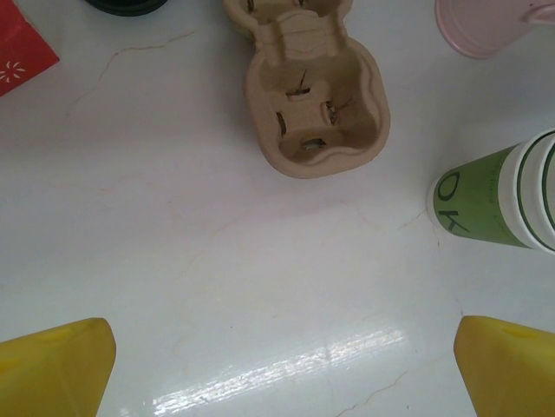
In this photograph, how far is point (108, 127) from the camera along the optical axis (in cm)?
27.3

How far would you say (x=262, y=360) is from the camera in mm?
286

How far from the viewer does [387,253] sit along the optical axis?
12.43 inches

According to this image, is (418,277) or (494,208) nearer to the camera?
(494,208)

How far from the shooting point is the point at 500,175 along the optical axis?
9.46 inches

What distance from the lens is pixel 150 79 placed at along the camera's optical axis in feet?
0.925

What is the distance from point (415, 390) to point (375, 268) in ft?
0.392

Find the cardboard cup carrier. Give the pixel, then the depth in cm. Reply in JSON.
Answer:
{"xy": [312, 96], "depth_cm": 29.9}

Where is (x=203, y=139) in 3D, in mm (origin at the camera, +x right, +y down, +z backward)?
(-63, -58, -288)

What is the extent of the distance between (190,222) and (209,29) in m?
0.168

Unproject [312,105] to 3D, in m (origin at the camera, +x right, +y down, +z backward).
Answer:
(0.030, -0.090, -0.299)

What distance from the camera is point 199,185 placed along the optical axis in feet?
0.936

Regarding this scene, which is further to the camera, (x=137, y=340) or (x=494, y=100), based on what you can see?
(x=494, y=100)

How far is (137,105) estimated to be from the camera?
0.279 m

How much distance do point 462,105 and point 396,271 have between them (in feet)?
0.597

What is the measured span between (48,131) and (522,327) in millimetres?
313

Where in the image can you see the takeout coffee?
(126, 6)

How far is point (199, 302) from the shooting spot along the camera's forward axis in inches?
10.98
